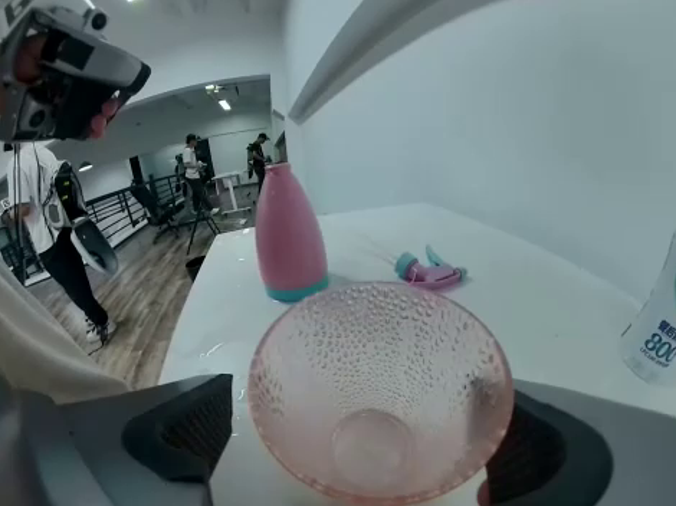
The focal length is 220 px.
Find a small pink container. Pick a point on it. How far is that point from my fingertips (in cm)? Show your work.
Where the fingertips would meet: pixel (332, 375), depth ≈ 10.7 cm
Small pink container: pixel (288, 236), depth ≈ 22.3 cm
Ahead = object depth - fingertip depth = 22.3 - 10.7 = 11.6 cm
Right of the fingertips ≈ -5.3 cm
Down from the fingertips ≈ -9.1 cm
Straight-line distance = √(ahead² + right² + down²) = √(11.6² + (-5.3)² + (-9.1)²) = 15.7 cm
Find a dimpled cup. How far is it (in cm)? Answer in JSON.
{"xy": [381, 391], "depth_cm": 9.4}
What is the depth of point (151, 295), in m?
1.677
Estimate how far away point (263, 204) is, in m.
0.212
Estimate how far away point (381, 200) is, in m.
1.040
